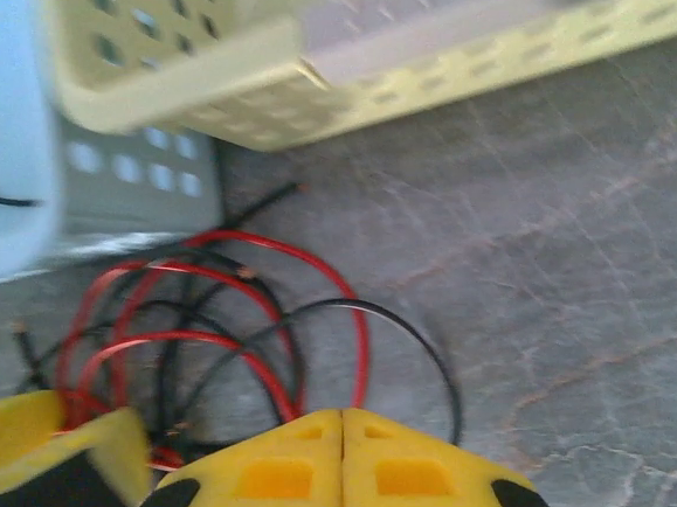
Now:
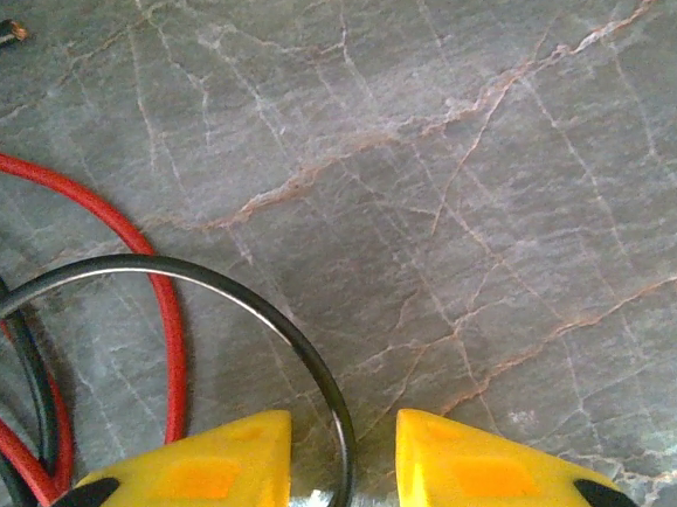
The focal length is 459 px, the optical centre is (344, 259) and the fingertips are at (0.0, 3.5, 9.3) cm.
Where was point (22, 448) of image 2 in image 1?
[283, 394]
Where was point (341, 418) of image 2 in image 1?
[452, 401]
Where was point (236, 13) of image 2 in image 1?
[406, 176]
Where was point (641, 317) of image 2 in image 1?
[653, 360]
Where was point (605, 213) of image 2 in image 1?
[625, 292]
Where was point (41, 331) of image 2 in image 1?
[293, 336]
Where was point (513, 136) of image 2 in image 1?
[563, 244]
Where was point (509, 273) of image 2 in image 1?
[560, 325]
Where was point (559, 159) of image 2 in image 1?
[592, 258]
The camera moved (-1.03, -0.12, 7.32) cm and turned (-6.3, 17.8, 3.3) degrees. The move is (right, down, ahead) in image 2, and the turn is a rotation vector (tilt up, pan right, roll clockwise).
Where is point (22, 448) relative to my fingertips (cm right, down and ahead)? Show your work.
Match in image 1: (283, 394)
Lens distortion: small
Corrected for the turn = (283, 394) rotated by (6.3, -17.8, -3.3) degrees = (138, 358)
Shift in x = 138 − 22 = 116 px
Pixels from centre = 138 − 344 = -206 px
Depth = (focal length × move right − pixels from centre × move ahead) ÷ shift = (459 × (-1.03) − (-206) × 7.32) ÷ 116 = (-472.77 − (-1507.92)) ÷ 116 = 1035.15 ÷ 116 = 8.9 cm
Right of the camera = (x − centre x) × depth ÷ focal length = (22 − 344) × 8.9 ÷ 459 = -6.2 cm
Down from the camera = (y − centre y) × depth ÷ focal length = (448 − 259) × 8.9 ÷ 459 = 3.7 cm
From the fingertips = (right, down, depth) − fingertips = (-6.2, 3.7, 8.9) − (0.0, 3.5, 9.3) = (-6.2, 0.2, -0.4) cm
Between the fingers? no
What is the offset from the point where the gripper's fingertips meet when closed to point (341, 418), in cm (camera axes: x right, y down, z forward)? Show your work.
Match in image 1: (452, 401)
Lens distortion: small
Corrected for the turn = (452, 401) rotated by (6.3, -17.8, -3.3) degrees = (313, 342)
Shift in y = 342 − 418 = -76 px
Pixels from centre = 342 − 259 = 83 px
Depth = (focal length × move down − pixels from centre × move ahead) ÷ shift = (459 × (-0.12) − 83 × 7.32) ÷ (-76) = (-55.08 − 607.56) ÷ (-76) = -662.64 ÷ (-76) = 8.7 cm
Right of the camera = (x − centre x) × depth ÷ focal length = (341 − 344) × 8.7 ÷ 459 = -0.1 cm
Down from the camera = (y − centre y) × depth ÷ focal length = (418 − 259) × 8.7 ÷ 459 = 3.0 cm
From the fingertips = (right, down, depth) − fingertips = (-0.1, 3.0, 8.7) − (0.0, 3.5, 9.3) = (-0.1, -0.5, -0.6) cm
Between the fingers? yes
